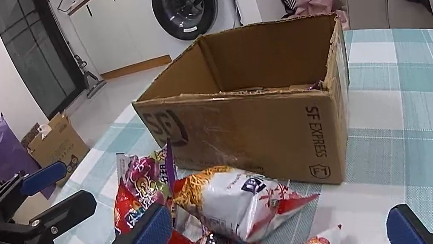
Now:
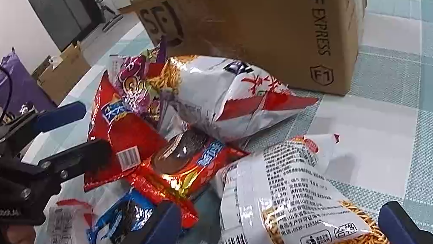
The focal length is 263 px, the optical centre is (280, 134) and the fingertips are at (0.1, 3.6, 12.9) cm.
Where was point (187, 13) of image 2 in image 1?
[192, 121]
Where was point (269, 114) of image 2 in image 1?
[281, 216]
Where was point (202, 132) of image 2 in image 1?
[224, 236]
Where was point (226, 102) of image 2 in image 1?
[251, 221]
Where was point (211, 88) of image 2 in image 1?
[232, 206]
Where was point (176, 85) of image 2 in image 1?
[199, 203]
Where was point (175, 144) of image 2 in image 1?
out of view
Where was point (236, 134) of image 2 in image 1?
[257, 238]
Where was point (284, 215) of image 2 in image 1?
out of view
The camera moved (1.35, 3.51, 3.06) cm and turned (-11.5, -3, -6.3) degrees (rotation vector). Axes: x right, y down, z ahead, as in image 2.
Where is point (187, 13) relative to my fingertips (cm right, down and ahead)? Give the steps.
Match in image 1: (192, 121)
Lens distortion: too large to triangulate
Estimated depth ≈ 18.5 cm
Right of the camera ≈ -7.4 cm
Down from the camera ≈ -9.8 cm
Offset = (right, down, depth) - fingertips = (-7.4, -9.8, 18.5) - (0.1, 3.6, 12.9) = (-7.5, -13.4, 5.6) cm
If I closed now, would that point be between the fingertips? no
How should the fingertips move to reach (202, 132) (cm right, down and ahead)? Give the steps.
Match in image 1: (224, 236)
Lens distortion: too large to triangulate
Estimated depth ≈ 17.0 cm
Right of the camera ≈ -5.2 cm
Down from the camera ≈ -0.2 cm
Offset = (right, down, depth) - fingertips = (-5.2, -0.2, 17.0) - (0.1, 3.6, 12.9) = (-5.3, -3.8, 4.1) cm
If I closed now, would that point be between the fingertips? no
